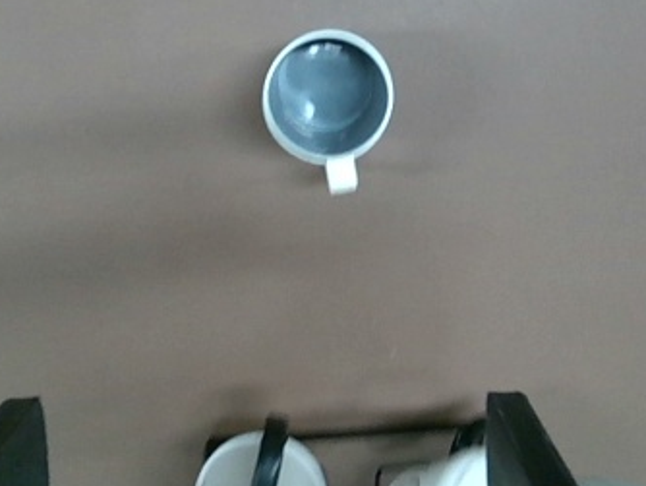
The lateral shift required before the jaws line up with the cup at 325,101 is 2.1 centimeters to the right.
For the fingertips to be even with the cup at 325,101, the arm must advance 38.6 centimeters.
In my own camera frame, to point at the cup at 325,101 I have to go up.
